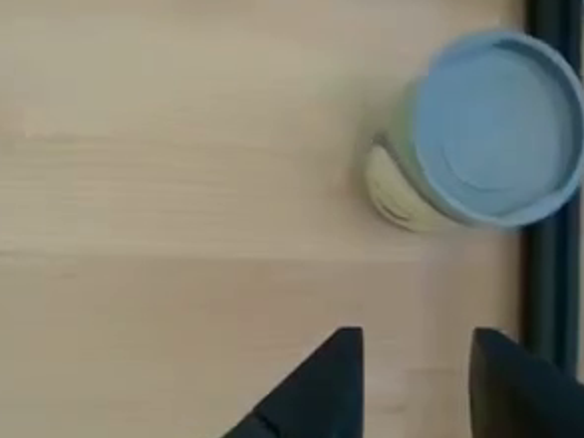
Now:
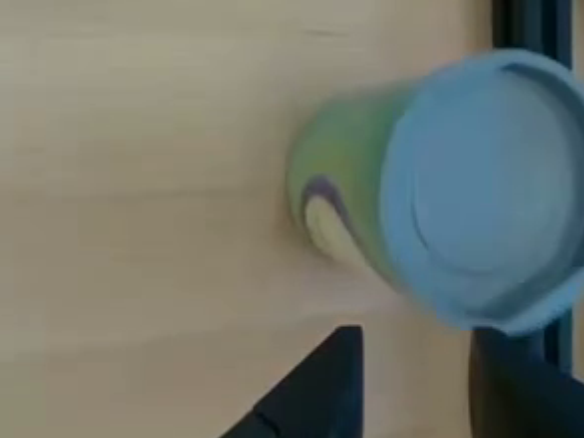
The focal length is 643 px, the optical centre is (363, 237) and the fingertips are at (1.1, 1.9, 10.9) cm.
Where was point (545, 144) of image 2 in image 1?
[536, 104]
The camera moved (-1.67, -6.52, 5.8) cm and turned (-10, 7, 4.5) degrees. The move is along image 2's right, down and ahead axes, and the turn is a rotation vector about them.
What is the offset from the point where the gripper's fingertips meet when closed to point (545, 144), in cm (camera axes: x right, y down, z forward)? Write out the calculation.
In image 1: (536, 104)
Lens distortion: small
With the camera's turn undone = (536, 104) rotated by (10, -7, -4.5) degrees = (445, -25)
Parallax in y = -25 − 144 = -169 px
Pixels from centre = -25 − 237 = -262 px
Depth = (focal length × move down − pixels from centre × move ahead) ÷ parallax = (643 × (-6.52) − (-262) × 5.8) ÷ (-169) = (-4192.36 − (-1519.6)) ÷ (-169) = -2672.76 ÷ (-169) = 15.8 cm
Right of the camera = (x − centre x) × depth ÷ focal length = (545 − 363) × 15.8 ÷ 643 = 4.5 cm
Down from the camera = (y − centre y) × depth ÷ focal length = (144 − 237) × 15.8 ÷ 643 = -2.3 cm
Offset = (right, down, depth) − fingertips = (4.5, -2.3, 15.8) − (1.1, 1.9, 10.9) = (3.4, -4.2, 4.9) cm
If I closed now, would that point be between the fingertips? no
